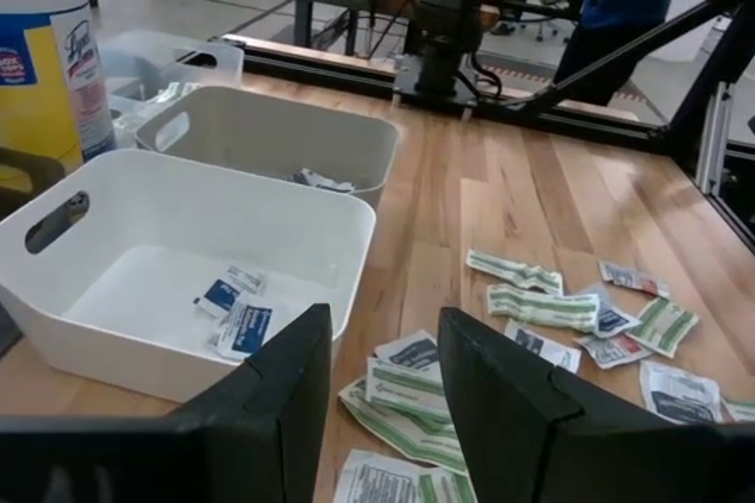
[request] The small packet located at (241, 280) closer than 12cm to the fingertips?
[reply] no
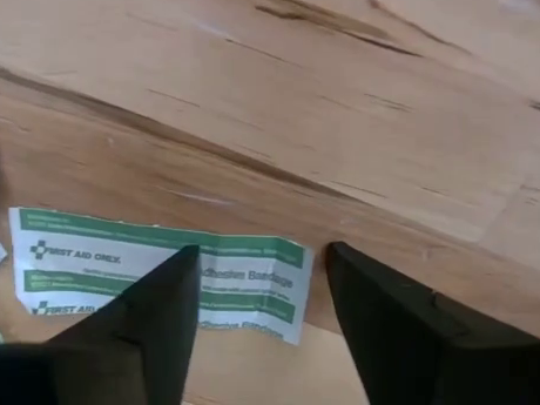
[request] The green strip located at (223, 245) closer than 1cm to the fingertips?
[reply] no
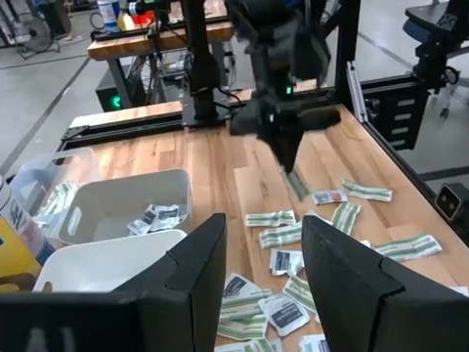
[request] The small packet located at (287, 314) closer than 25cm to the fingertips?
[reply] no
